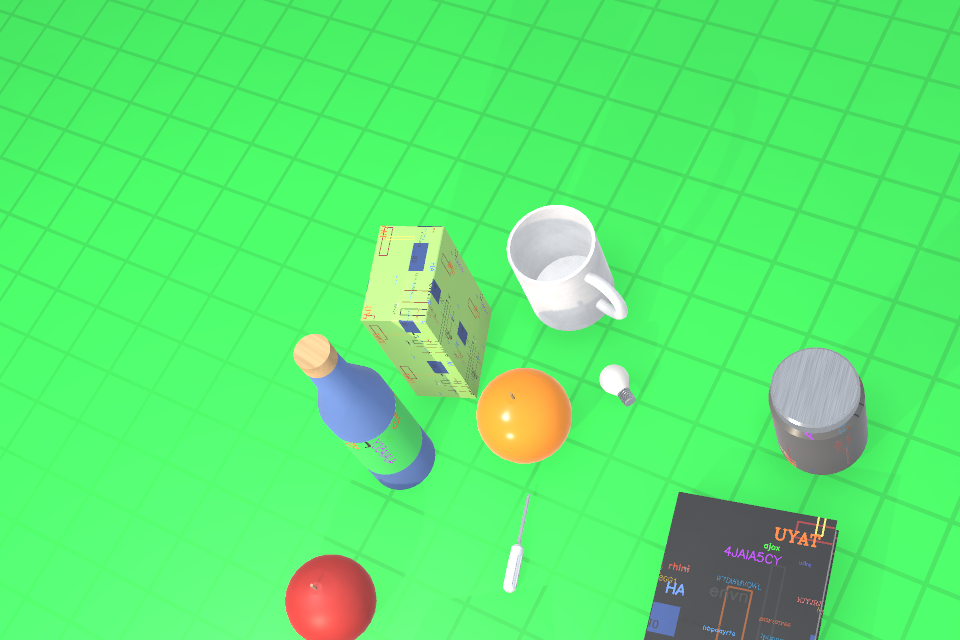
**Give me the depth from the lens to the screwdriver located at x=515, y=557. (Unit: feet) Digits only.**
4.1

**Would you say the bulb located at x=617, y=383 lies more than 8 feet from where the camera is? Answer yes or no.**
no

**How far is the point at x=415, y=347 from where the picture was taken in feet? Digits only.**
4.1

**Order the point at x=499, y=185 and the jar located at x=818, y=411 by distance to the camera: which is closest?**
jar located at x=818, y=411

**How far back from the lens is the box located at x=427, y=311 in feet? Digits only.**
3.9

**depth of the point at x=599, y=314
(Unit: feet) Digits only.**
4.4

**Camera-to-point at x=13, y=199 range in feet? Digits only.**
5.2

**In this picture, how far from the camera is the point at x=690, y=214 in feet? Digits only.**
4.5

